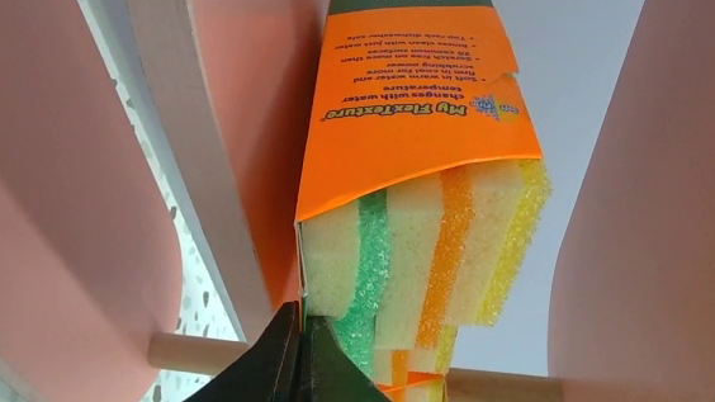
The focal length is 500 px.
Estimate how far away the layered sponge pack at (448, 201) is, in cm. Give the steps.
Real span ≈ 5.9 cm
Edge pixels: (302, 178), (538, 216)
Span in the image = sqrt((538 - 302)^2 + (216 - 178)^2) = 239 px
Distance from the camera = focal length * real span / span in the image = 500 * 5.9 / 239 = 12.3 cm
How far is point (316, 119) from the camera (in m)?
0.132
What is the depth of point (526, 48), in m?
0.336
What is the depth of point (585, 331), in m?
0.299
